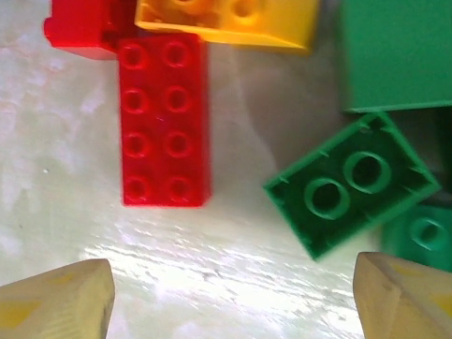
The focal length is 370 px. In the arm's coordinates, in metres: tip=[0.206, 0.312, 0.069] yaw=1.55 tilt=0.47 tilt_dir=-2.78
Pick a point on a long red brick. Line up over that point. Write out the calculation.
Long red brick: at (163, 118)
Spot straight below the gripper: (258, 219)
Error right in the picture ≈ -0.031 m
Error up in the picture ≈ 0.041 m
Picture right, in the arm's axes = (cos(yaw), sin(yaw)) = (cos(1.55), sin(1.55)) = (0.021, 1.000)
Picture up, in the arm's axes = (-sin(yaw), cos(yaw)) = (-1.000, 0.021)
Move = error right × picture right + error up × picture up = -0.031 × (0.021, 1.000) + 0.041 × (-1.000, 0.021) = (-0.042, -0.030) m
New position = tip + move = (0.206, 0.312) + (-0.042, -0.030) = (0.164, 0.282) m
Distance to move = √((-0.042)² + (-0.030)²) = 0.052 m
Lined up before moving (within 0.02 m)? 0.052 ≥ 0.02, so no
